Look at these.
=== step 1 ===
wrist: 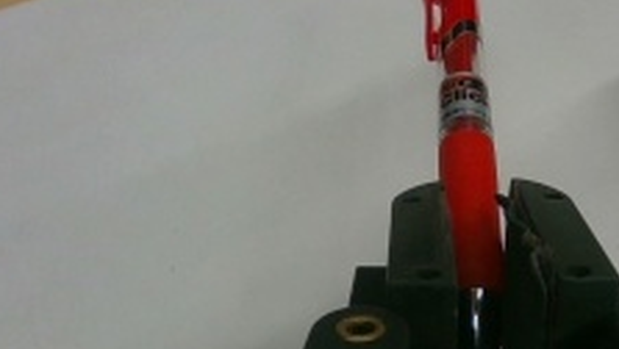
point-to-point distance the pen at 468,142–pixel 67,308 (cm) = 15.2
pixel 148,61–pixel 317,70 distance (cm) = 7.6
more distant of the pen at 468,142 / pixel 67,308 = pixel 67,308
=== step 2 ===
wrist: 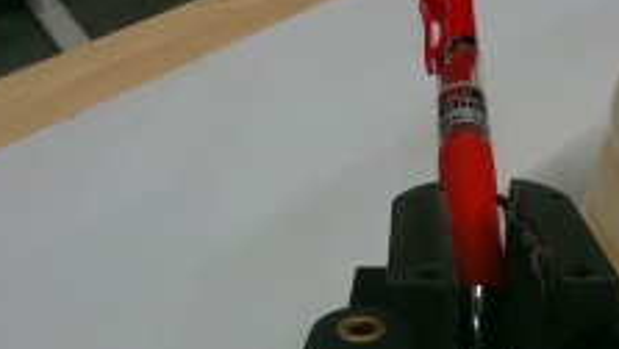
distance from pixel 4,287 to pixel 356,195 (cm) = 16.2
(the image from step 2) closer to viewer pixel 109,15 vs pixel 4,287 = pixel 4,287
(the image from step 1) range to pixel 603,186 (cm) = 21.1
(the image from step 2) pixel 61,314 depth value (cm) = 27.6
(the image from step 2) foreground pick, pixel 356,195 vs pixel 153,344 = pixel 153,344
